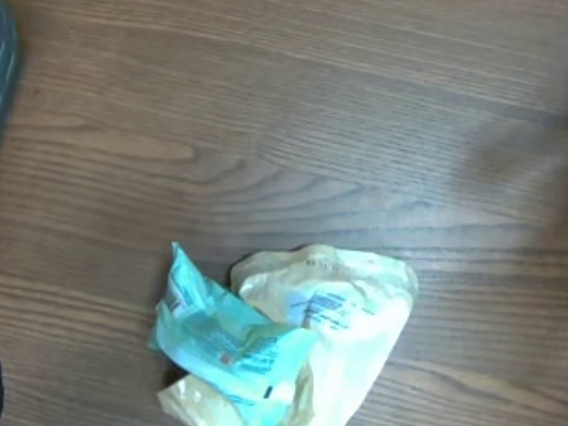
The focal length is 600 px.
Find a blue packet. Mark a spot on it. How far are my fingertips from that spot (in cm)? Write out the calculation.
Where the fingertips would meet: at (303, 374), depth ~ 9.5 cm
Blue packet: at (246, 353), depth ~ 37.1 cm
Ahead = object depth - fingertip depth = 37.1 - 9.5 = 27.6 cm
Right of the fingertips ~ -3.8 cm
Down from the fingertips ~ 8.4 cm
Straight-line distance = sqrt(ahead**2 + right**2 + down**2) = sqrt(27.6**2 + (-3.8)**2 + 8.4**2) = 29.1 cm
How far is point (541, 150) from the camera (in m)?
0.48
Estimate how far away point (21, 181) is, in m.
0.45
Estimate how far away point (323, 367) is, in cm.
39.3
